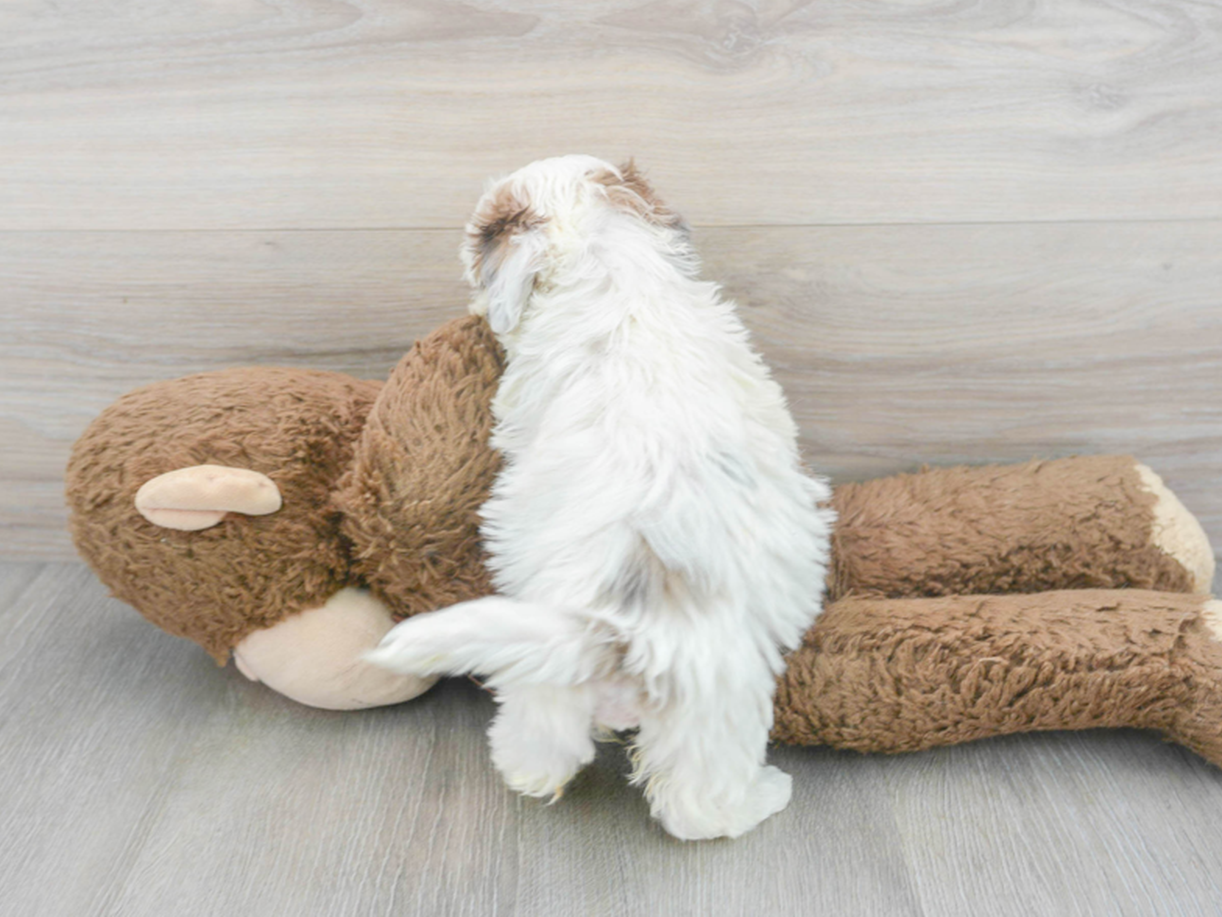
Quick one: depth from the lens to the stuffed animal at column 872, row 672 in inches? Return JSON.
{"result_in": 26.2}

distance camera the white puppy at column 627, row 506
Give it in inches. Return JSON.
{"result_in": 23.0}

